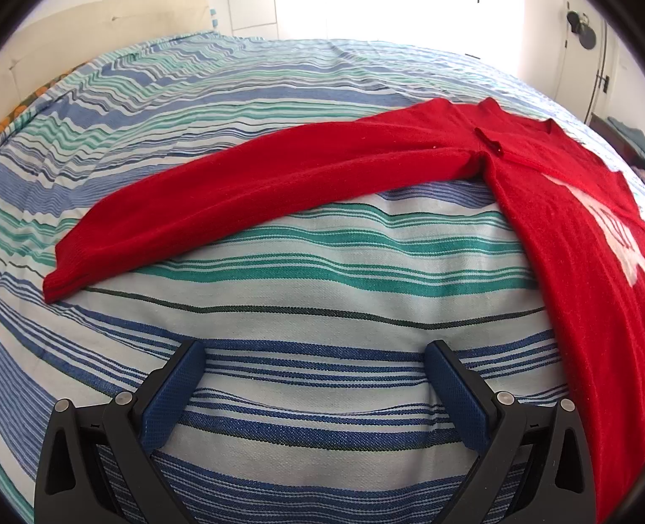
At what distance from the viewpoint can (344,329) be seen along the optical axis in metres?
0.094

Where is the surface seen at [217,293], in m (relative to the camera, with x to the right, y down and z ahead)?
(-0.045, 0.014, 0.105)

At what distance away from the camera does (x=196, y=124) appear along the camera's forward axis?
24.5cm

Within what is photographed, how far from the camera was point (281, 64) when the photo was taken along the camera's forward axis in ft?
1.484

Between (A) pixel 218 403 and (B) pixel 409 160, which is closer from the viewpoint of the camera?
(A) pixel 218 403

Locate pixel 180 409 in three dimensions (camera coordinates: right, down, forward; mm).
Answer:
(-50, 52, 71)

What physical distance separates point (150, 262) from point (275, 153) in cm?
9.6

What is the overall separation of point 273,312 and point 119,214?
0.128 meters

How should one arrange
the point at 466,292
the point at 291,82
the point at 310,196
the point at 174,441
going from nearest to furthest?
the point at 174,441, the point at 466,292, the point at 310,196, the point at 291,82

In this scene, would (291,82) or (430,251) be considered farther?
(291,82)

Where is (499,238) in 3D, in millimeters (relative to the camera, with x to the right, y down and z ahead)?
(97, -13, 119)

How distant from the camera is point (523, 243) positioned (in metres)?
0.115

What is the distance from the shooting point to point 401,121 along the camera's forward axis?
0.667 feet

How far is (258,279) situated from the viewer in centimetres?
10.5

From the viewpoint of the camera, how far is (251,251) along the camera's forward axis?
0.369ft

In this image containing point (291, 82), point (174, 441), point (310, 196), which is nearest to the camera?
point (174, 441)

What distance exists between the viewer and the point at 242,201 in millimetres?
117

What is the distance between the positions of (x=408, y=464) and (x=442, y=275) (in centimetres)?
7.9

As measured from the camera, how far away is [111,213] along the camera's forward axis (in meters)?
0.129

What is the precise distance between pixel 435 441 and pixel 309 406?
0.047m

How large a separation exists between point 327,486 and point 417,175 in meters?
0.156

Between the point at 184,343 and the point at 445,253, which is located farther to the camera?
the point at 445,253

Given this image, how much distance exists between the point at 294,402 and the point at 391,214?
99mm
